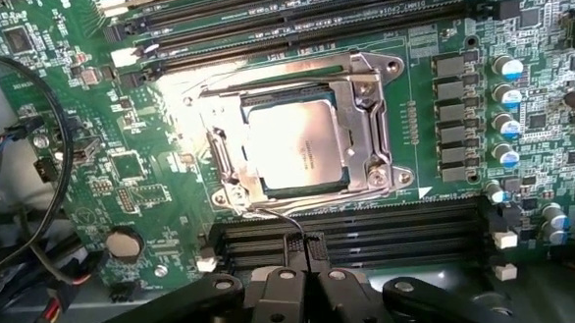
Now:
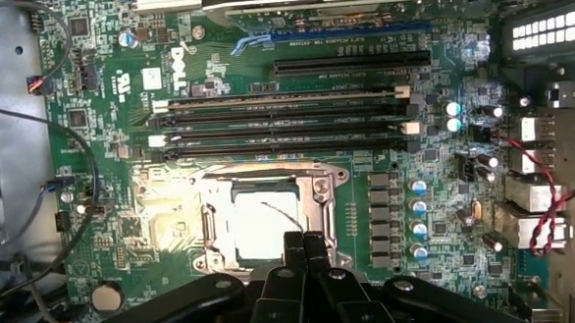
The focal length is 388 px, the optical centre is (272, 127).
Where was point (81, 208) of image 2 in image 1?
[59, 154]
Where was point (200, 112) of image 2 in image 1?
[177, 4]
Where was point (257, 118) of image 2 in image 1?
[260, 0]
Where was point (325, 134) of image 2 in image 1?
[364, 10]
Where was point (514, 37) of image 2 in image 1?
out of view
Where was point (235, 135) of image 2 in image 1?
[233, 31]
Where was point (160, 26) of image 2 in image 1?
out of view
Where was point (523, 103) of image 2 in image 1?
out of view
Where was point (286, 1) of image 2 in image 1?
out of view
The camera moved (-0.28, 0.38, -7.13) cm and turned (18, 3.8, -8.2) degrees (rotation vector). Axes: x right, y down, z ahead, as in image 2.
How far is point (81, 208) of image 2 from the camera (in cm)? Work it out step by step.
In image 1: (59, 154)
Lens distortion: small
With the camera's turn undone = (59, 154) rotated by (-18, -3.8, 8.2) degrees = (-2, 250)
Parallax in x = -2 - 81 = -83 px
Pixels from centre = -2 - 272 = -274 px
Depth = (focal length * move right - pixels from centre * move ahead) / parallax = (388 * (-0.28) - (-274) * (-7.13)) / (-83) = (-108.64 - 1953.62) / (-83) = -2062.26 / (-83) = 24.8 cm
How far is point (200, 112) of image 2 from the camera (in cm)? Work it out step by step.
In image 1: (177, 4)
Lens distortion: small
With the camera's turn undone = (177, 4) rotated by (-18, -3.8, 8.2) degrees = (164, 115)
Parallax in x = 164 - 200 = -36 px
Pixels from centre = 164 - 272 = -108 px
Depth = (focal length * move right - pixels from centre * move ahead) / parallax = (388 * (-0.28) - (-108) * (-7.13)) / (-36) = (-108.64 - 770.04) / (-36) = -878.68 / (-36) = 24.4 cm
